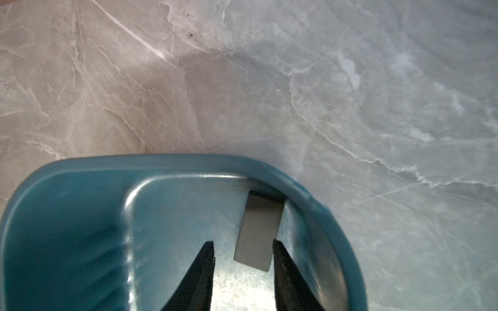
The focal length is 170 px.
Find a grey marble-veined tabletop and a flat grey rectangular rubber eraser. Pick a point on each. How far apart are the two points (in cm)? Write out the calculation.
Grey marble-veined tabletop: at (350, 107), depth ≈ 11.5 cm
Flat grey rectangular rubber eraser: at (258, 231), depth ≈ 11.4 cm
Offset in the image plane ≈ 9.7 cm
Depth offset = 11.5 - 11.4 = 0.1 cm
Total distance = √(offset in the image plane² + depth offset²) = √(9.7² + 0.1²) = 9.7 cm
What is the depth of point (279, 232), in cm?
11.8
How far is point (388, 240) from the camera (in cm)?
11.3
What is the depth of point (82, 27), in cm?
14.8
